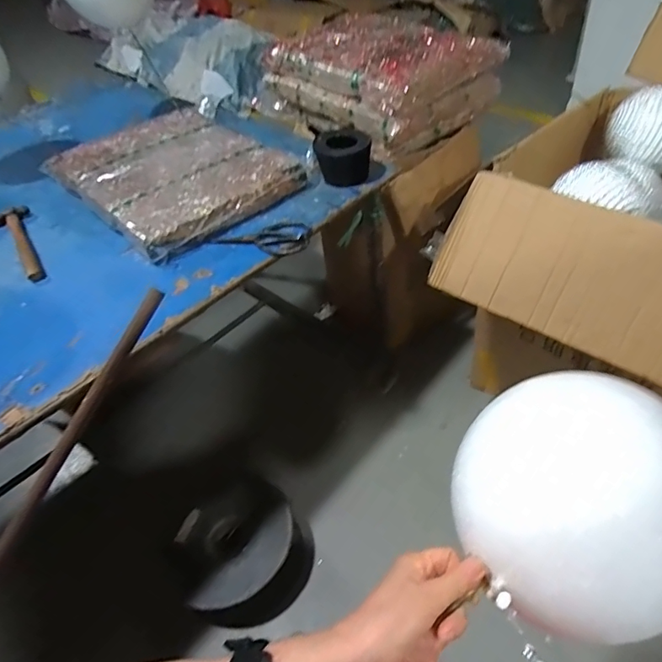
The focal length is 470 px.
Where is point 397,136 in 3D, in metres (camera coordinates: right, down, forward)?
(0.160, -0.452, 1.105)

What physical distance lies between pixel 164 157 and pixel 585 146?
1.070m

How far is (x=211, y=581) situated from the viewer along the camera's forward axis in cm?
102.1

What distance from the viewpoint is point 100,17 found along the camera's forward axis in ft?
4.115

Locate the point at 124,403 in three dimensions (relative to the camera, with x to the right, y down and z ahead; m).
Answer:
(-0.682, 0.246, 1.677)

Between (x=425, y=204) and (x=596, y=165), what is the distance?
17.16 inches

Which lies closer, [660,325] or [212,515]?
[660,325]

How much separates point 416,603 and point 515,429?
144 mm

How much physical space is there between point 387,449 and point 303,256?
86.5 centimetres

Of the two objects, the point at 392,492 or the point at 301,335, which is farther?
the point at 301,335

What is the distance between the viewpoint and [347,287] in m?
1.659

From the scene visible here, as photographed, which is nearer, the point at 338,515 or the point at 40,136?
the point at 338,515

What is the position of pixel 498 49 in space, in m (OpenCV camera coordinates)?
(0.432, -0.724, 1.192)

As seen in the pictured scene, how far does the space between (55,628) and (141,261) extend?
682 mm

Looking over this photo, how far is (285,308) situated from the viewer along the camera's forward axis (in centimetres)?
176.9

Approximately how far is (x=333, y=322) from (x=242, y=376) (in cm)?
36.5

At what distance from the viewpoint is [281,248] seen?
2.891 feet

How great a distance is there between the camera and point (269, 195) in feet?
3.166

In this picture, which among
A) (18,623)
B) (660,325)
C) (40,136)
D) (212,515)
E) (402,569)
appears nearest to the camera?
(402,569)

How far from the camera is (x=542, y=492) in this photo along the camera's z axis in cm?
30.9

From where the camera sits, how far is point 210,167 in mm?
1035

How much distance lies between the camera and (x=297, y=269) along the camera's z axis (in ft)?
6.325

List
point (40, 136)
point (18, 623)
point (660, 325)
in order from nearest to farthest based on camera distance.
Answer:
1. point (660, 325)
2. point (18, 623)
3. point (40, 136)
